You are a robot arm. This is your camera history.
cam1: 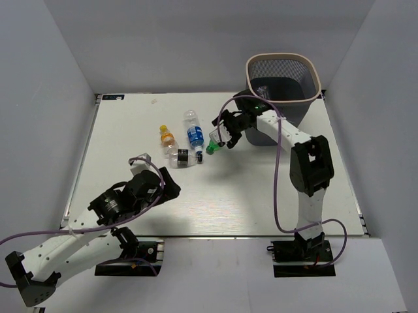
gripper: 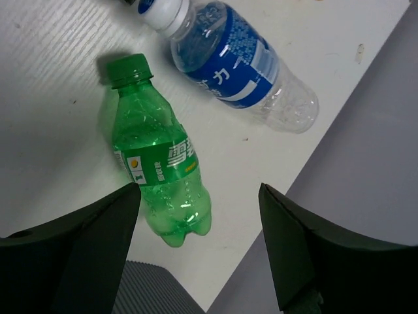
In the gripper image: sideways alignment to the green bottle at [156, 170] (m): left: 0.033
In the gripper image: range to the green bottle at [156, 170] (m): 0.191
